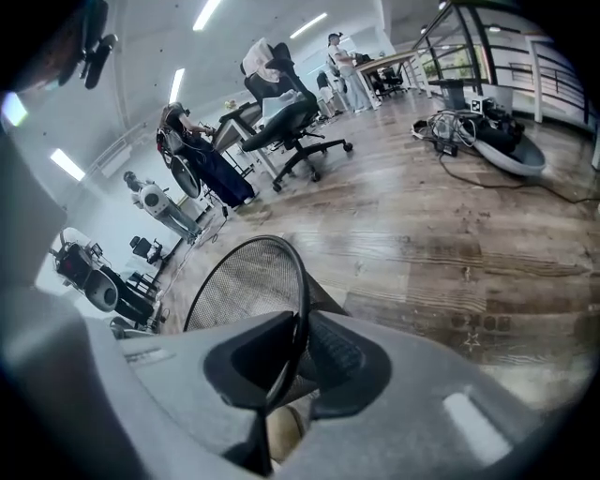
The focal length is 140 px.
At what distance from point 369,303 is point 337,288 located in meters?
0.10

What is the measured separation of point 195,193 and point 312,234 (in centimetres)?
131.1

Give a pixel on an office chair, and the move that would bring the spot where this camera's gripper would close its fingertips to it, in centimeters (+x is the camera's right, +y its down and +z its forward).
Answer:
[294,123], offset (-3.2, -78.3, 63.1)

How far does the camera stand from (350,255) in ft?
1.38

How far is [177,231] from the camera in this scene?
70.60 inches

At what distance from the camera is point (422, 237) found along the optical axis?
31.9cm

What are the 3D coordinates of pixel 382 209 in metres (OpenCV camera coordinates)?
(0.286, -0.109, 0.456)

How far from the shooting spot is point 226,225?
146.6cm

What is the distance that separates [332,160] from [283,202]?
1.644 ft

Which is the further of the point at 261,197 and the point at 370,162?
the point at 261,197

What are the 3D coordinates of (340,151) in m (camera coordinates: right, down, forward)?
(0.329, -0.737, 1.041)

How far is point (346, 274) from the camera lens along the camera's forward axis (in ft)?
1.28

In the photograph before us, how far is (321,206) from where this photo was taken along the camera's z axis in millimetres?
671

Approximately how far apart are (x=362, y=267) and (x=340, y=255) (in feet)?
0.28

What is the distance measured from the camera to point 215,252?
44.54 inches

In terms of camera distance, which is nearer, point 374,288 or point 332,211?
point 374,288

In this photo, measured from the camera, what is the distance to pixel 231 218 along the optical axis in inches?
59.82

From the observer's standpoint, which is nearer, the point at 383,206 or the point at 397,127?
the point at 383,206

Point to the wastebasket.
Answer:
(248, 280)
